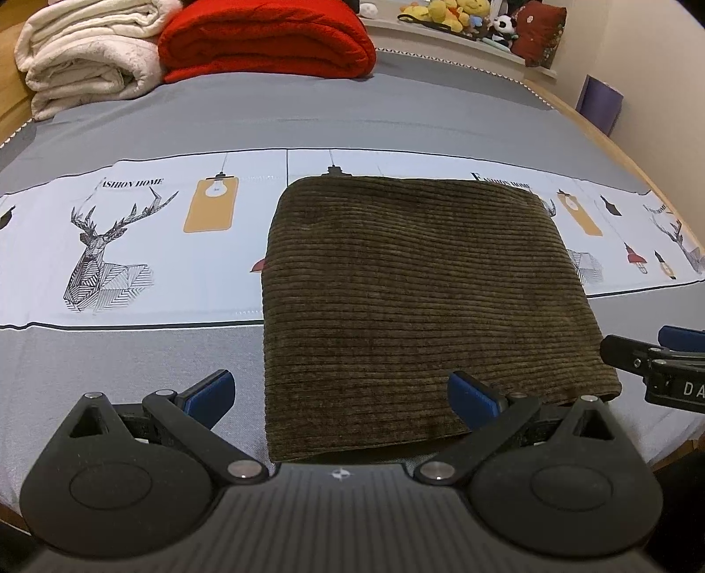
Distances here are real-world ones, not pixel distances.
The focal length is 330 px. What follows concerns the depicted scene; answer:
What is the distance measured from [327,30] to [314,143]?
40.2 cm

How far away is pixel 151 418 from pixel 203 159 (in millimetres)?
475

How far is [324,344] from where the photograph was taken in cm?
21.8

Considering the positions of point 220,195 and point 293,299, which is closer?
point 293,299

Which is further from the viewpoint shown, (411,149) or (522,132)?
(522,132)

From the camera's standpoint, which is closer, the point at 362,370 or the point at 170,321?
the point at 362,370

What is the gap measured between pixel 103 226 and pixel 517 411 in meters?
0.472

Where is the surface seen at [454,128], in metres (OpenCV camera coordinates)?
(0.238, -0.363, 0.621)

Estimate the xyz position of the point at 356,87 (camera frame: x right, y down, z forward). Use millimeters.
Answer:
(27, -517, 706)

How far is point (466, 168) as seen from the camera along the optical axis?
51.2 cm

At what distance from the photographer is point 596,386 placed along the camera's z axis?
22.2cm

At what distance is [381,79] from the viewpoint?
780 millimetres

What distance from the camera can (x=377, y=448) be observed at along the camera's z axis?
8.56 inches

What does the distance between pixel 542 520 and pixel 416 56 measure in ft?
4.888

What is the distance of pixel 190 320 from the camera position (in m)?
0.281

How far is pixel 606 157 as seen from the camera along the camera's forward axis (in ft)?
2.413

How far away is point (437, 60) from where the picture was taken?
1090 mm

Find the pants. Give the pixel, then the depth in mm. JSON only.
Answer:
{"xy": [423, 300], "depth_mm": 251}

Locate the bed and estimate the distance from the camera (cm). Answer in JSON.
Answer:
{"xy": [309, 115], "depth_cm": 57.1}
